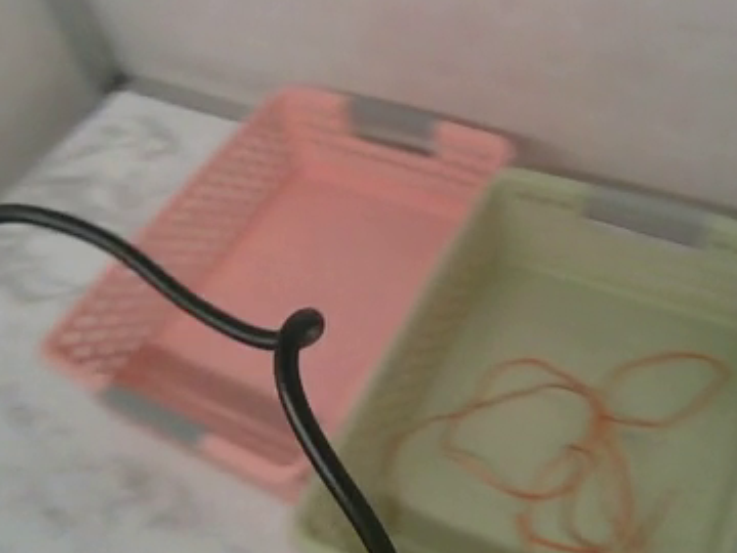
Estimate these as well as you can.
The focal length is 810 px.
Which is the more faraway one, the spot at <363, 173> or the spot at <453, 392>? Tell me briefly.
The spot at <363, 173>.
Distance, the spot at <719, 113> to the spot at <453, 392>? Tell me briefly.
Looks like 10.2 in.
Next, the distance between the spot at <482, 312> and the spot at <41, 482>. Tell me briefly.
Looks like 12.9 in.
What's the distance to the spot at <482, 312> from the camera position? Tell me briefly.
Roughly 22.6 in.
